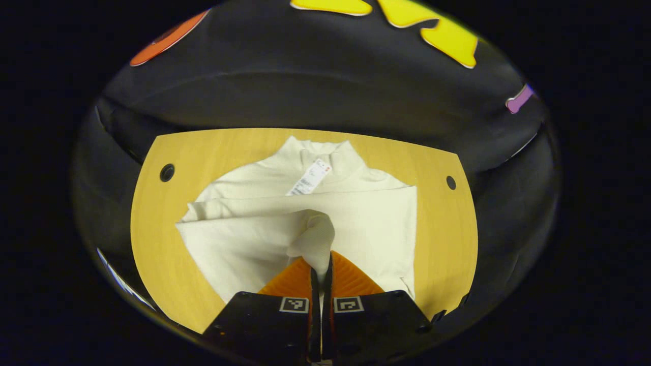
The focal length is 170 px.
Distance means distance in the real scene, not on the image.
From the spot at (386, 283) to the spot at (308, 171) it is 305 mm.
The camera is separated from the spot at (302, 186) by 308 mm.
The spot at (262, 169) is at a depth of 308 mm.
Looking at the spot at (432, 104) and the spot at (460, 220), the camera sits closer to the spot at (432, 104).
